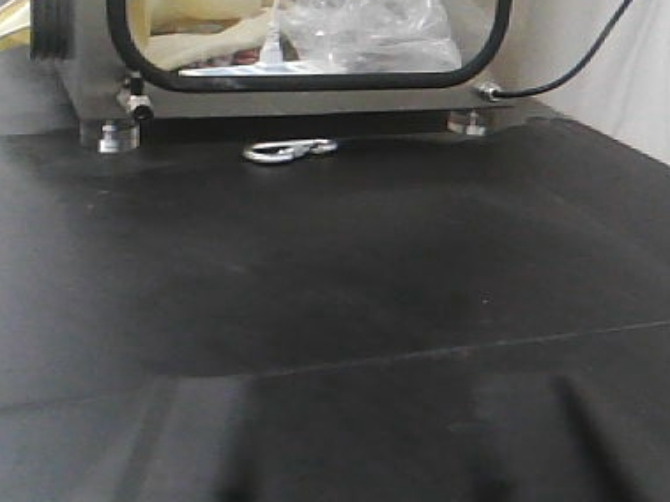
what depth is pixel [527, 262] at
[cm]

66.5 centimetres.

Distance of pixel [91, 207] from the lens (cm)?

67.9 centimetres.

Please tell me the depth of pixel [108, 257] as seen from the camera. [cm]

60.9 centimetres.

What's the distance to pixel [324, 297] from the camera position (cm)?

58.3 centimetres.

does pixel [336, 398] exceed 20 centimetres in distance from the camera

Yes.

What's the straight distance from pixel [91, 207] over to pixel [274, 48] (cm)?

28.8 centimetres.

